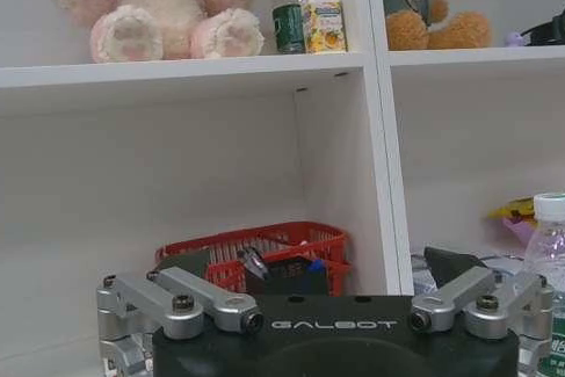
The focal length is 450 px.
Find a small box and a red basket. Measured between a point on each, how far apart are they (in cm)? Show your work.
Small box: pixel (320, 8), depth ≈ 56.2 cm
Red basket: pixel (323, 244), depth ≈ 58.7 cm
Difference in the image plane ≈ 29.8 cm
Depth difference = 58.7 - 56.2 = 2.5 cm
Total distance = √(difference in the image plane² + depth difference²) = √(29.8² + 2.5²) = 29.9 cm
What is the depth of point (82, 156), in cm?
65.0
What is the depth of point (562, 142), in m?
0.997
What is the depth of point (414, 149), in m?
0.858
